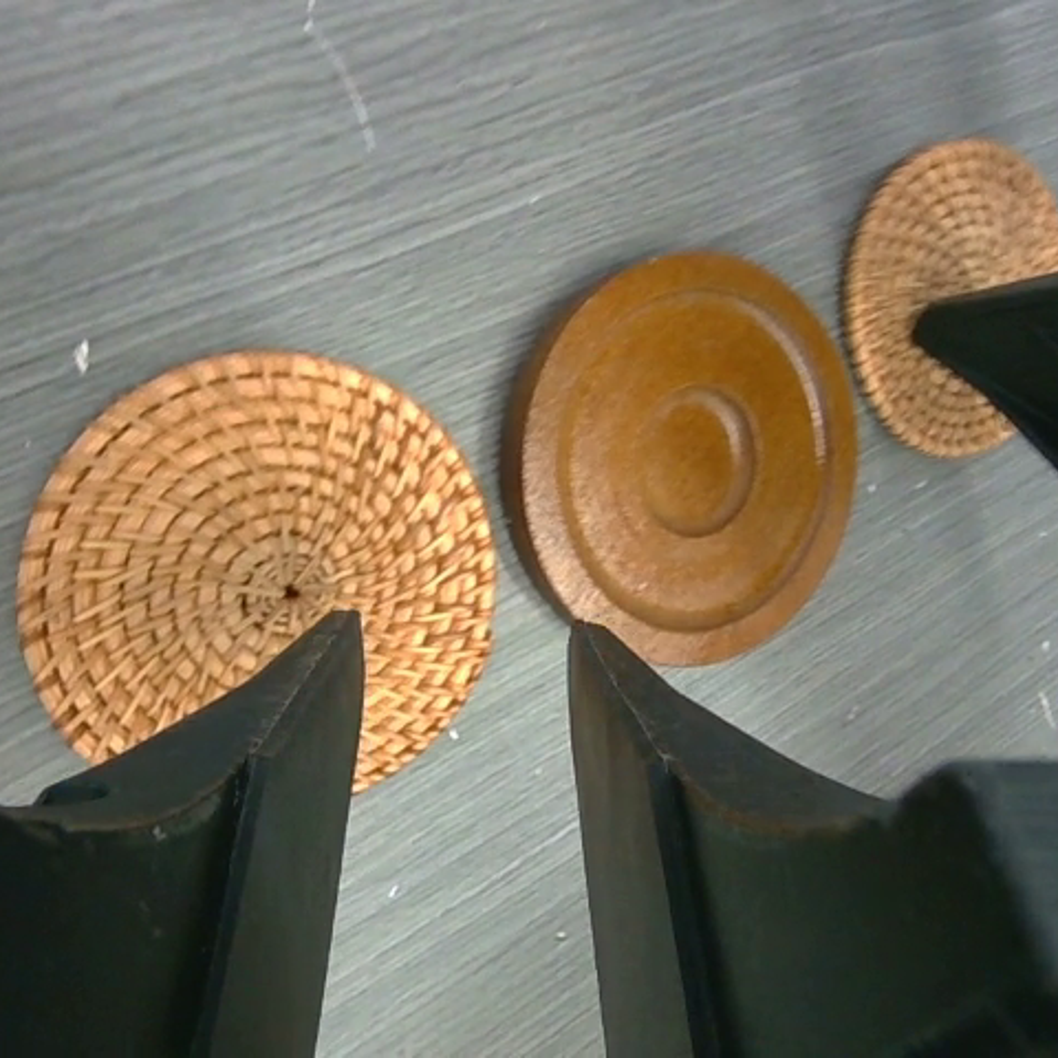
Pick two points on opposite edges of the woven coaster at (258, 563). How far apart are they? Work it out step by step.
Physical size ≈ 10.4 cm
Edges: (23, 540), (492, 590)
Size in pixels = √((492 - 23)² + (590 - 540)²) = 472 px
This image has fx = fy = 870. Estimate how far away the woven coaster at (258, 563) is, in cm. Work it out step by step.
Depth = focal length × physical size / size in pixels = 870 × 10.4 / 472 = 19.2 cm
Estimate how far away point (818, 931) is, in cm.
5.1
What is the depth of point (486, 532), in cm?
21.3
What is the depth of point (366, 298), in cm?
20.0
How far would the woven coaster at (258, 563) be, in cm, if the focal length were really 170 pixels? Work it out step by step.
Depth = focal length × physical size / size in pixels = 170 × 10.4 / 472 = 3.7 cm
